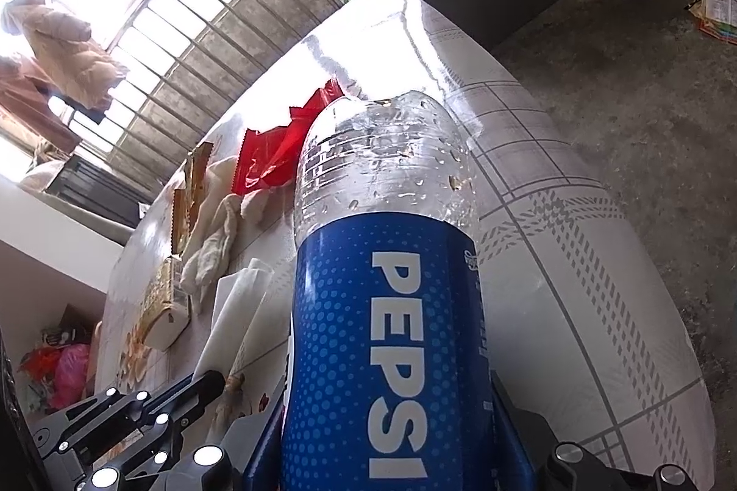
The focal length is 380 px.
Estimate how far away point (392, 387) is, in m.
0.081
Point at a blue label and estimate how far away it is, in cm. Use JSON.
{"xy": [388, 441], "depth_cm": 7.7}
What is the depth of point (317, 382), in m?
0.086
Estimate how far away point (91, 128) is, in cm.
180.4
